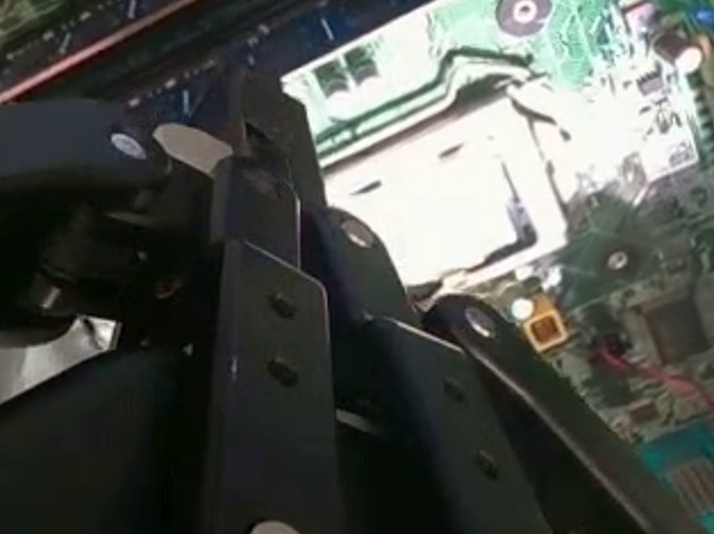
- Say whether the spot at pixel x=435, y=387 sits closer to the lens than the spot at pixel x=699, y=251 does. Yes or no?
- Yes.
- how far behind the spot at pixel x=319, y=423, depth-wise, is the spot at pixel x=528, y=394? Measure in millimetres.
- 31mm.
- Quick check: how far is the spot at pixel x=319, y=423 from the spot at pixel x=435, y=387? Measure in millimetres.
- 18mm.
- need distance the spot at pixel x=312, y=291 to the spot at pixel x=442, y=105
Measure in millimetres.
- 120mm.
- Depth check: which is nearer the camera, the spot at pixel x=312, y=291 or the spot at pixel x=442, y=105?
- The spot at pixel x=312, y=291.
